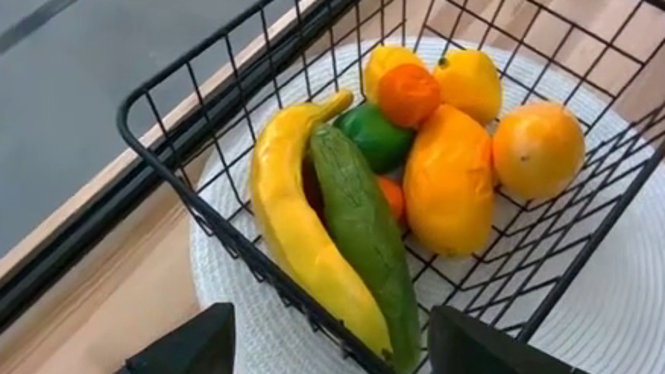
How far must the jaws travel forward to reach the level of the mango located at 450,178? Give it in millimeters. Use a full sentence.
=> To be level with the mango located at 450,178, the gripper must still advance 223 mm.
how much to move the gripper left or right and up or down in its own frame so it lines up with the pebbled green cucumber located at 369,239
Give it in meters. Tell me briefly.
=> Move the gripper 0.034 m right and 0.046 m down.
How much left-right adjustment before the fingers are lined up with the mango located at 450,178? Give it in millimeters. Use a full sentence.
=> Seen from the wrist camera, the mango located at 450,178 is offset from the fingertips by 90 mm right.
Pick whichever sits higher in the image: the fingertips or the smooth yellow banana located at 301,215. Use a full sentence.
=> In the image, the smooth yellow banana located at 301,215 appears higher than the fingertips.
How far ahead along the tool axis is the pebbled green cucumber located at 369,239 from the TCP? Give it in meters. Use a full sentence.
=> The forward distance from the fingertips along the approach axis to the pebbled green cucumber located at 369,239 is 0.190 m.
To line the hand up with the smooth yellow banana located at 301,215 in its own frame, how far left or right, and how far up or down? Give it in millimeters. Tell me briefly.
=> The gripper should go 8 mm left and 32 mm down.
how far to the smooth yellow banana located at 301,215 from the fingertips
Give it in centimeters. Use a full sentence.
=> The gap between the jaw tips and the smooth yellow banana located at 301,215 is about 19.9 cm.
